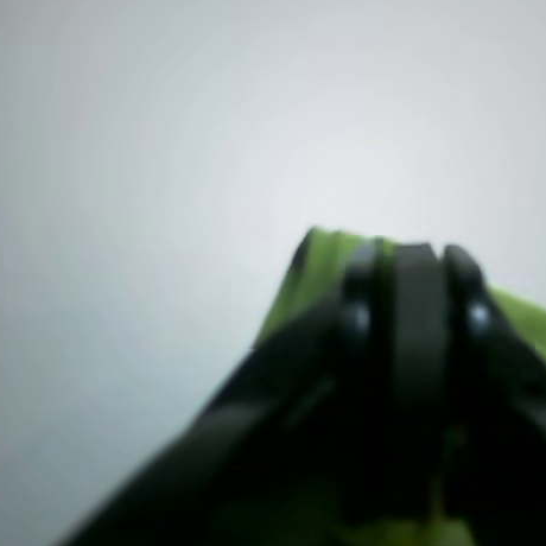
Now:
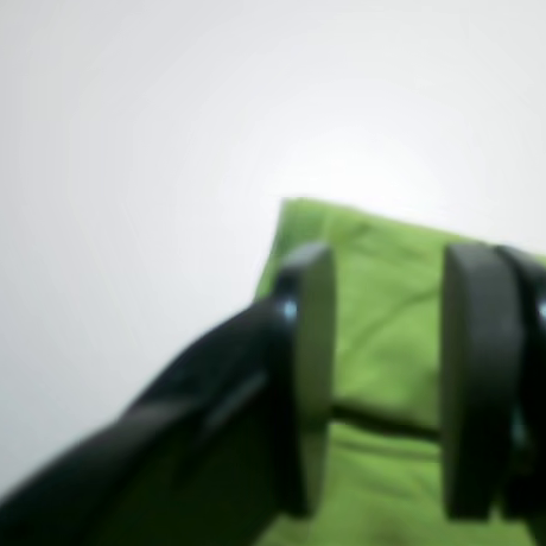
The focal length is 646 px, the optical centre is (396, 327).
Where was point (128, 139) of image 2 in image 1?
[79, 115]
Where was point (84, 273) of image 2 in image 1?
out of view
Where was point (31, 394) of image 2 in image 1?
out of view
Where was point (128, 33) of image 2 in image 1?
out of view
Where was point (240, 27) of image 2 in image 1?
out of view
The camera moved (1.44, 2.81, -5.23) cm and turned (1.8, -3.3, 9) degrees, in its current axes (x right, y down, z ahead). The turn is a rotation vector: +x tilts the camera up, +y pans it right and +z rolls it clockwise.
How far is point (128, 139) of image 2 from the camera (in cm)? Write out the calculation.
In image 1: (79, 115)
Lens distortion: small
Without the rotation = (79, 115) rotated by (-1.8, 3.3, -9) degrees = (100, 190)
Shift in y = 190 − 139 = 51 px
Pixels from centre = 190 − 327 = -137 px
Depth = (focal length × move down − pixels from centre × move ahead) ÷ shift = (646 × 2.81 − (-137) × (-5.23)) ÷ 51 = (1815.26 − 716.51) ÷ 51 = 1098.75 ÷ 51 = 21.5 cm
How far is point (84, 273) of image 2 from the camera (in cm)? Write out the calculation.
In image 1: out of view, so can't triangulate
Estimated depth ≈ 19.8 cm
